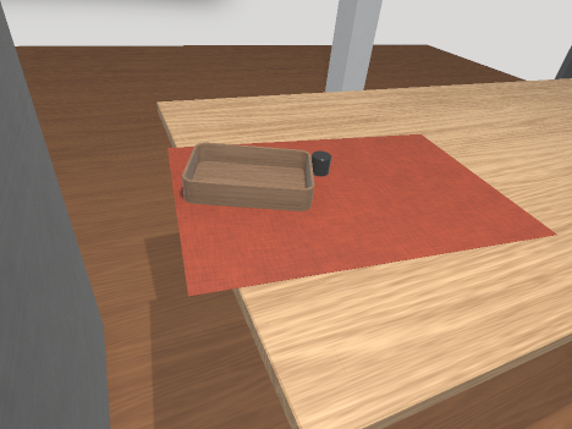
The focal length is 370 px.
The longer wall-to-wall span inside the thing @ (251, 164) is 20.4 cm.
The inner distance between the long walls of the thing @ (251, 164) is 13.2 cm.
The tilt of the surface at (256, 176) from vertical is 90 deg.
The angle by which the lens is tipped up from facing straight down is 54 deg.
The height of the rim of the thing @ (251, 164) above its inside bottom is 3.6 cm.
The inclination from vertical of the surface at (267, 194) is 0 deg.
